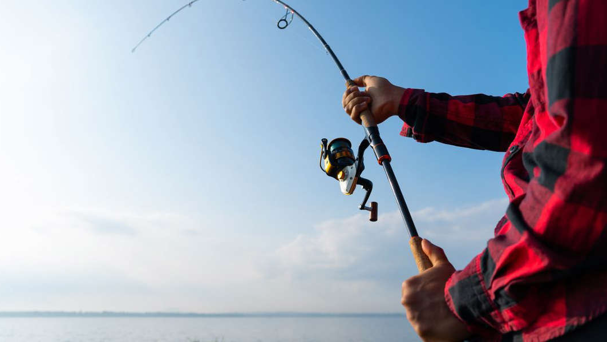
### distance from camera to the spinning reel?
Looks like 904 mm.

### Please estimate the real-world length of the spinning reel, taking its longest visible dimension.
Probably 155 mm.

